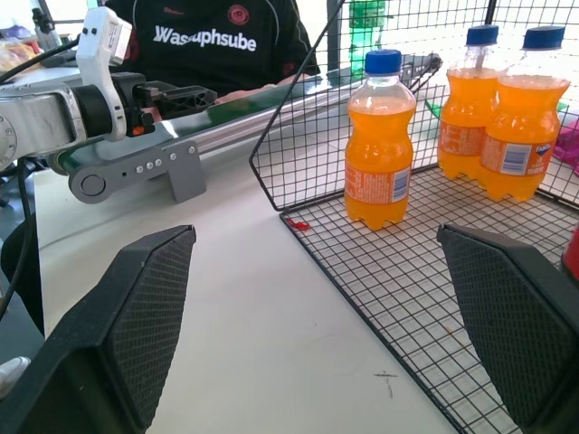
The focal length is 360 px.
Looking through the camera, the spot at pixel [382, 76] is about 0.285 m away.
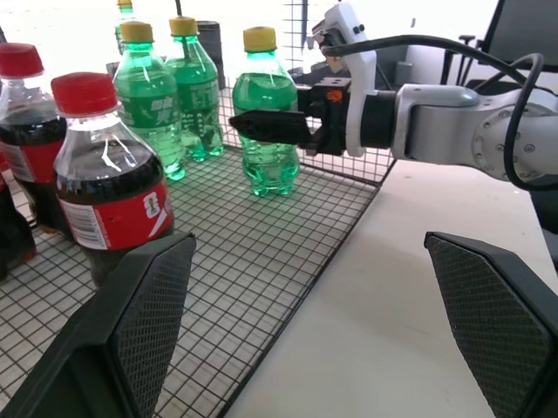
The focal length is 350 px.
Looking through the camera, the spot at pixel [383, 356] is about 0.217 m away.
